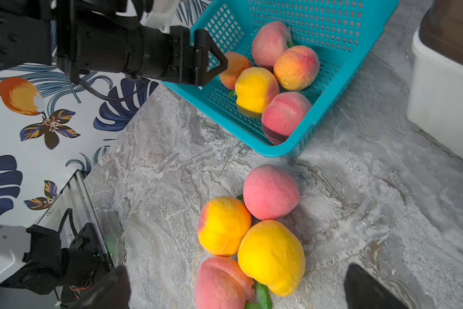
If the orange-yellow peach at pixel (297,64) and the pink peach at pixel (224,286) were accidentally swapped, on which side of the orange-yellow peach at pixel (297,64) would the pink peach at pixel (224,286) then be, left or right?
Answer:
right
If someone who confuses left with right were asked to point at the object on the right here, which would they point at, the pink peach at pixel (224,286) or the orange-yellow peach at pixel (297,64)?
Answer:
the pink peach
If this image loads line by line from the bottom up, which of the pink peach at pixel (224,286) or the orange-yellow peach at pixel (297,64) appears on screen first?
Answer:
the pink peach
